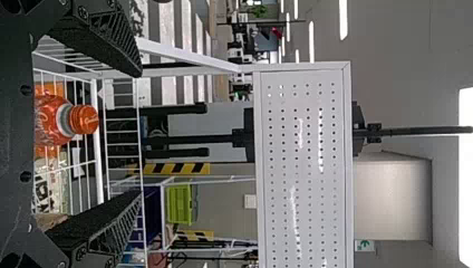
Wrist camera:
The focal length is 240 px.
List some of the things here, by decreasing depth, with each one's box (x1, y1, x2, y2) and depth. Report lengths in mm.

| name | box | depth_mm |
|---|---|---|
| green exit sign | [355, 240, 376, 252] | 2965 |
| green plastic bin | [166, 185, 193, 226] | 1911 |
| white perforated metal panel | [255, 69, 353, 268] | 487 |
| orange bottle | [35, 95, 98, 146] | 293 |

